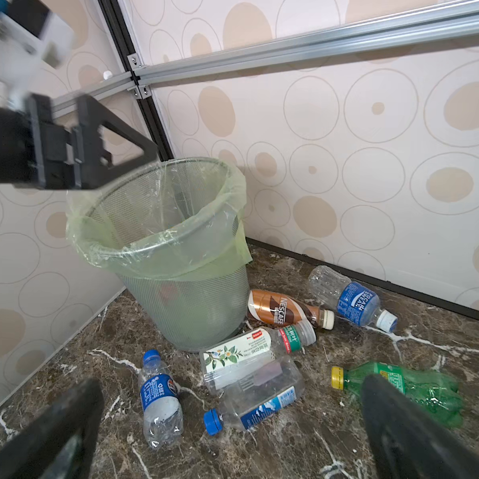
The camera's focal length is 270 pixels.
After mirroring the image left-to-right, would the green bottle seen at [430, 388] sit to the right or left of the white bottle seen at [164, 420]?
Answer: left
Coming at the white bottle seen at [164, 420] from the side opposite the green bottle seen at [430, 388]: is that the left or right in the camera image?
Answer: left
